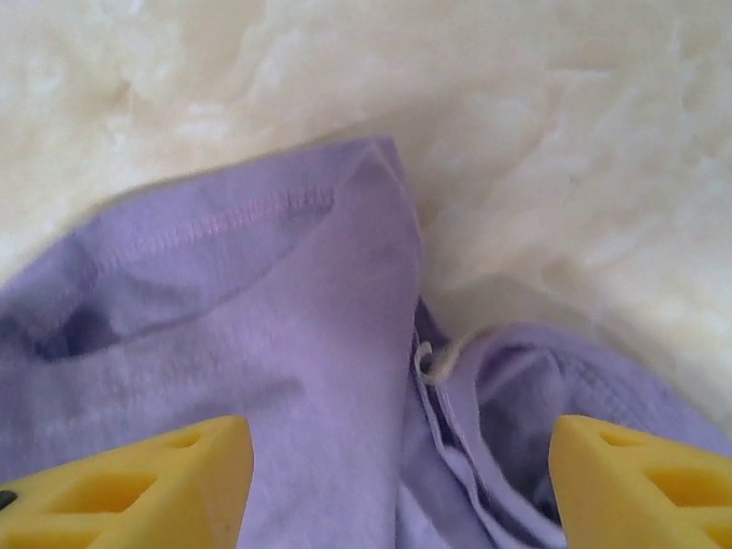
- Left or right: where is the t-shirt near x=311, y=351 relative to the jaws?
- The lateral correction needed for the t-shirt near x=311, y=351 is to the left.
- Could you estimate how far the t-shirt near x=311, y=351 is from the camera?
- In this image, the depth of the t-shirt near x=311, y=351 is roughly 6.0 inches.
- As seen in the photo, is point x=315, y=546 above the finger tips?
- No.
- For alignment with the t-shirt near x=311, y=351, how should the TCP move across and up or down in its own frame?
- In gripper coordinates, pointing the fingers straight at the t-shirt near x=311, y=351 calls for a shift of 1.1 inches left and 0.8 inches down.
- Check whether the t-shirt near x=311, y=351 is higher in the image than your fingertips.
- Yes.
